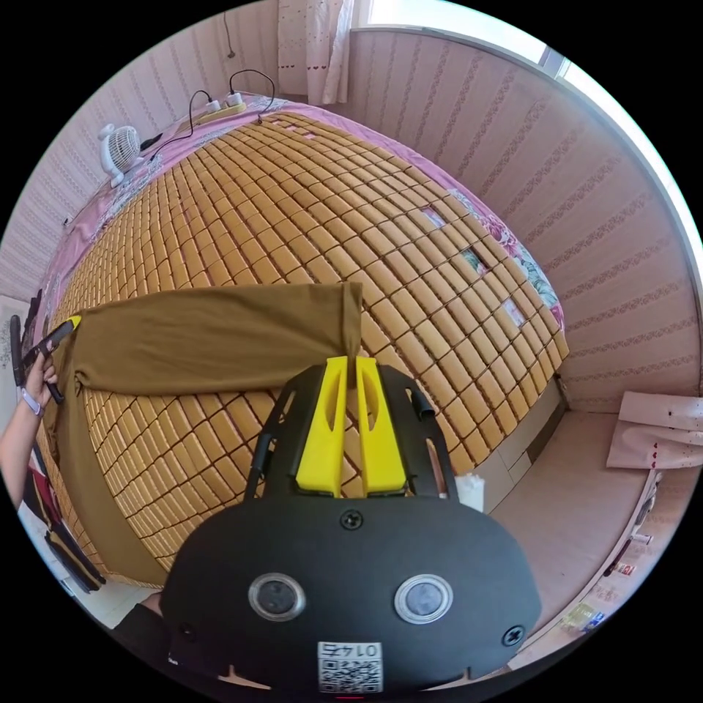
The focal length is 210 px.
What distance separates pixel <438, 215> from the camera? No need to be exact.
~29 cm

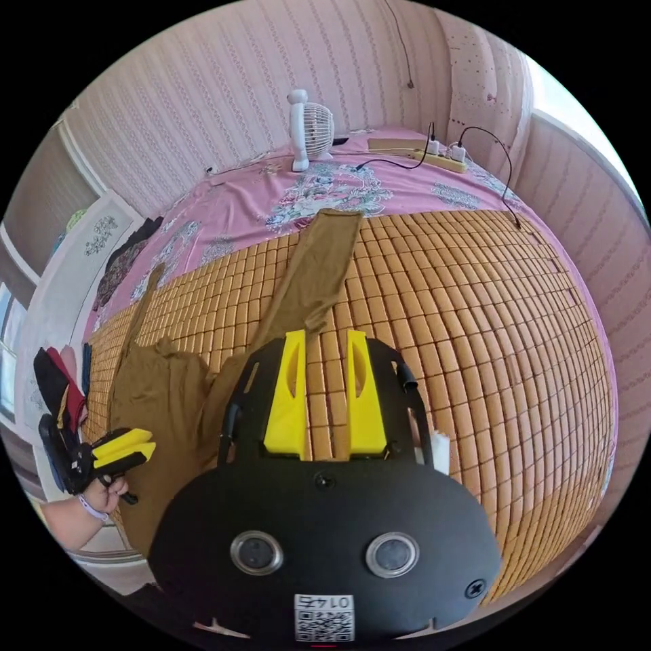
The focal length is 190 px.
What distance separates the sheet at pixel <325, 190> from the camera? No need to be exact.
~44 cm

